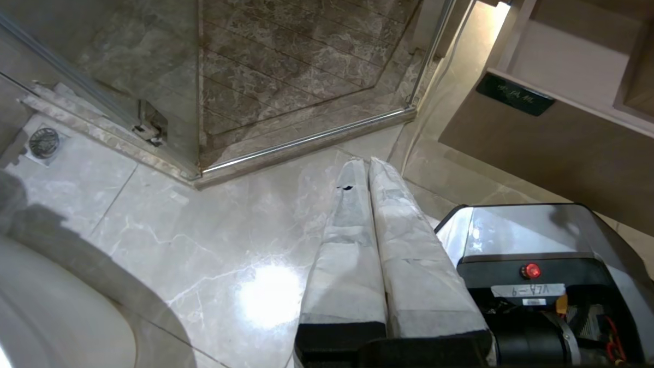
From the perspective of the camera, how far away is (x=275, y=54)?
99.1cm

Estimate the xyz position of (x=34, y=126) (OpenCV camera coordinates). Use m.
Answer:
(-0.790, -0.154, 0.976)

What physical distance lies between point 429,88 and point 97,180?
0.91 metres

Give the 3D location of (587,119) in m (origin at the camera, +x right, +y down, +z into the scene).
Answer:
(0.347, -0.086, 0.463)

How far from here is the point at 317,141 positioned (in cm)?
89.9

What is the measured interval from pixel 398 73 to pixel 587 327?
710mm

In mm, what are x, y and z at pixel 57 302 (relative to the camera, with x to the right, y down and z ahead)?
(-534, 235, 712)

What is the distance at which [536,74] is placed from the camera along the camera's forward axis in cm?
68.8

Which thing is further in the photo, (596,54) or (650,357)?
(596,54)

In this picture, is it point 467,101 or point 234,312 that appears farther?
point 234,312

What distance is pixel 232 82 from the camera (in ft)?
3.19

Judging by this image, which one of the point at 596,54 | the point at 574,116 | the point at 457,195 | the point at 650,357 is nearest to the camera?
the point at 574,116

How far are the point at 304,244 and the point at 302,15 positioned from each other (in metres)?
0.66

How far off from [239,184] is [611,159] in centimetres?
75.2

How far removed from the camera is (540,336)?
593 millimetres

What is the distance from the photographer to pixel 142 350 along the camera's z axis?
795mm

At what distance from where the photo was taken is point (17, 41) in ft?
1.28

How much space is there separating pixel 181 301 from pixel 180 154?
1.117 ft

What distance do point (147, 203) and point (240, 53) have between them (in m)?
0.47

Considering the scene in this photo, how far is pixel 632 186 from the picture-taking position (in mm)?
549

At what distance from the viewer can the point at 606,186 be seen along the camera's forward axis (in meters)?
0.58

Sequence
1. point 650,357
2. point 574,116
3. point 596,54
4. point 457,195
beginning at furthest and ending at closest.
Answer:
point 457,195
point 596,54
point 650,357
point 574,116

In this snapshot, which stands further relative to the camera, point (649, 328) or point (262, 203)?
point (262, 203)
